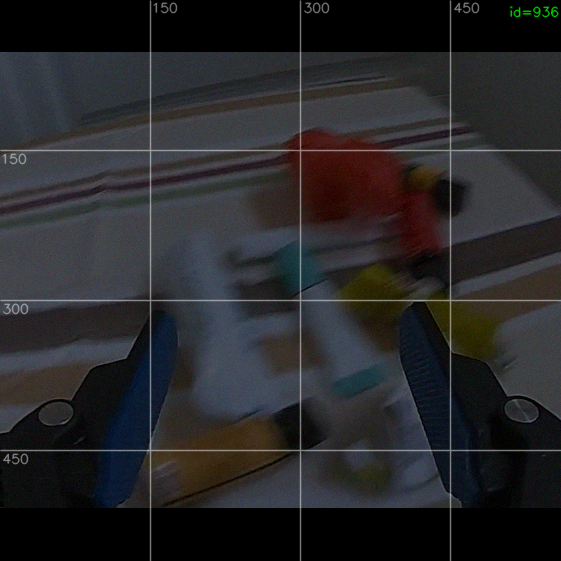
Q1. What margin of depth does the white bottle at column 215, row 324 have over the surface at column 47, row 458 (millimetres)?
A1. 134 mm.

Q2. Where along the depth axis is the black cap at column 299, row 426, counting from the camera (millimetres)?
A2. 177 mm.

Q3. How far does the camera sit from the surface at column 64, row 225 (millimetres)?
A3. 307 mm.

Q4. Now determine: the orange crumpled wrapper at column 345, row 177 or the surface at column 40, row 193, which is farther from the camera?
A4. The surface at column 40, row 193.

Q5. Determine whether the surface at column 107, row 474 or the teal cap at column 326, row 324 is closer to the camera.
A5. The surface at column 107, row 474.

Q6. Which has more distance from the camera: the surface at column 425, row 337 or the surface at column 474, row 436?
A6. The surface at column 425, row 337.

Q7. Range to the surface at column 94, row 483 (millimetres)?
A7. 71 mm.

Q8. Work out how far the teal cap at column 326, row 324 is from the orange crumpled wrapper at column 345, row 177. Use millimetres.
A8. 81 mm.

